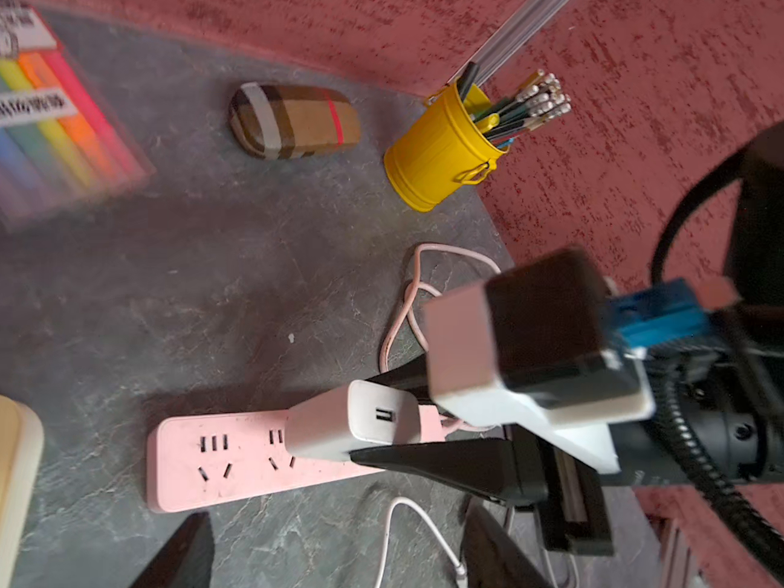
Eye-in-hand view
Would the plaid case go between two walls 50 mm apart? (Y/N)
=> N
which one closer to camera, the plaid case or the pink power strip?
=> pink power strip
